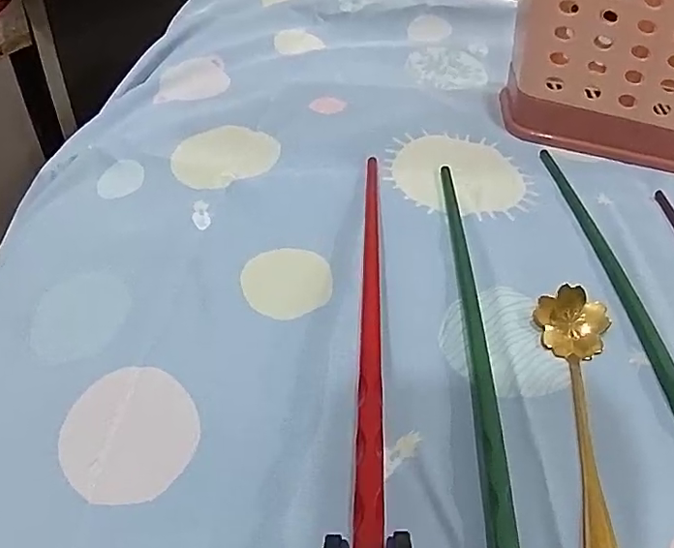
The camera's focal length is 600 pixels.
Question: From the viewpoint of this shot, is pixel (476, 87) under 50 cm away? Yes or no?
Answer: Yes

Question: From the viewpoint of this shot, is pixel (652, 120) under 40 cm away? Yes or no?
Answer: Yes

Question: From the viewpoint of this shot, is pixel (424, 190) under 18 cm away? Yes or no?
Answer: No

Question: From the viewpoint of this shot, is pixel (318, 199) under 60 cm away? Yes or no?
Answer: Yes

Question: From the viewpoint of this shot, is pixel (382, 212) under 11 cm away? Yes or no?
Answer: No

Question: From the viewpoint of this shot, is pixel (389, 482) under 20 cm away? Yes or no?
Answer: Yes

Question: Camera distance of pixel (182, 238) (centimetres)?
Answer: 23.4 cm

